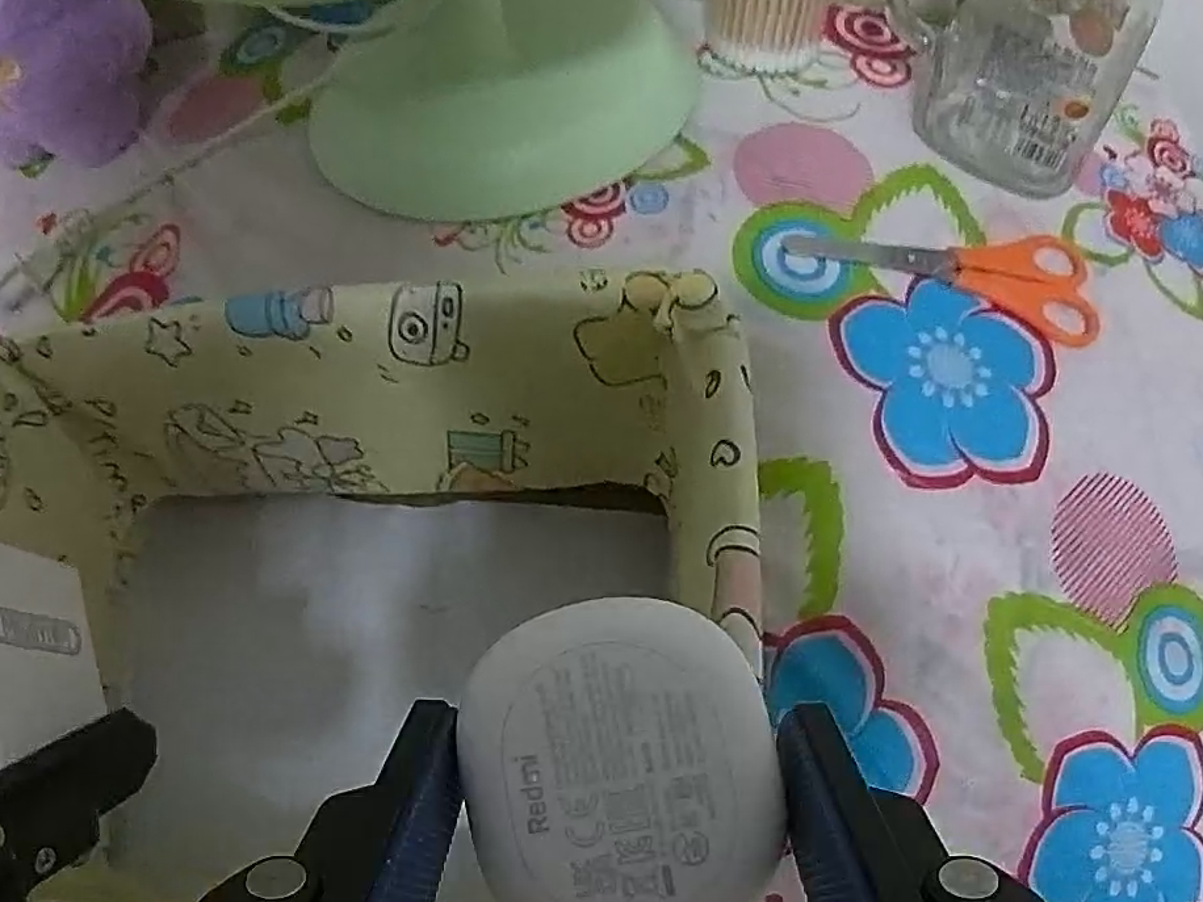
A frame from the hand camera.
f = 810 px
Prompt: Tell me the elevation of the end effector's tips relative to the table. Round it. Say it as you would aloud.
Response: Ten centimetres.

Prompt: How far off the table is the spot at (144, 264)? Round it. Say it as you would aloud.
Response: Zero centimetres.

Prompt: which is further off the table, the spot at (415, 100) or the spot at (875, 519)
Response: The spot at (415, 100).

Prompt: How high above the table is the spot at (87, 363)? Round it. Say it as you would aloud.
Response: Nine centimetres.

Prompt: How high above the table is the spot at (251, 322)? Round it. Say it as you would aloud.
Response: Ten centimetres.

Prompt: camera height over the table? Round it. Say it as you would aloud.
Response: Twenty-three centimetres.

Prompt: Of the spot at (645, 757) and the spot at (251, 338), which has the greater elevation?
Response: The spot at (645, 757).

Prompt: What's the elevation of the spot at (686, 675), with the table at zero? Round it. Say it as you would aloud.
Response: Twelve centimetres.

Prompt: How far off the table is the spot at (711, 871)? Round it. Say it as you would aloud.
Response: Twelve centimetres.

